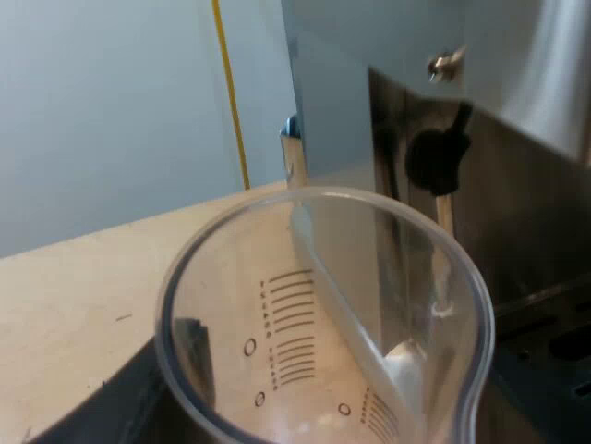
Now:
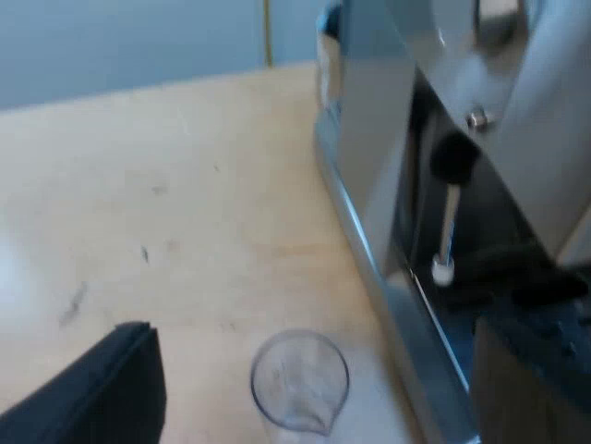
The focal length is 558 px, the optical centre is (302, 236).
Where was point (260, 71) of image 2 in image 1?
[235, 194]
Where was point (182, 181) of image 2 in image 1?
[151, 307]
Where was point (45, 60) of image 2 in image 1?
[28, 248]
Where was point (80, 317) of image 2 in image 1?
out of view
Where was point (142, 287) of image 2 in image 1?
hidden
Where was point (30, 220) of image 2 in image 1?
out of view
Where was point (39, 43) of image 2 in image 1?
[21, 231]
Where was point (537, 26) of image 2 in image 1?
out of view
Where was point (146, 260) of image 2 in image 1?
hidden
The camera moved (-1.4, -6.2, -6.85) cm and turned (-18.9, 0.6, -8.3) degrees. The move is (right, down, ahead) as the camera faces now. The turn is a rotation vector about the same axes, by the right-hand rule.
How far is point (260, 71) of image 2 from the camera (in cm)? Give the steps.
Same point in image 1: (235, 194)
Lens distortion: small
Without the rotation = (235, 194) rotated by (18.9, -0.6, 8.3) degrees = (244, -14)
Parallax in y = -14 - 71 = -85 px
Pixels from centre = -14 - 236 = -250 px
Depth = (focal length × move down - pixels from centre × move ahead) / parallax = (558 × (-6.2) - (-250) × (-6.85)) / (-85) = (-3459.6 - 1712.5) / (-85) = -5172.1 / (-85) = 60.8 cm
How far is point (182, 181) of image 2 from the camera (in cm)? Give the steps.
Same point in image 1: (151, 307)
Lens distortion: small
Without the rotation = (151, 307) rotated by (18.9, -0.6, 8.3) degrees = (146, 98)
Parallax in y = 98 - 181 = -83 px
Pixels from centre = 98 - 236 = -138 px
Depth = (focal length × move down - pixels from centre × move ahead) / parallax = (558 × (-6.2) - (-138) × (-6.85)) / (-83) = (-3459.6 - 945.3) / (-83) = -4404.9 / (-83) = 53.1 cm
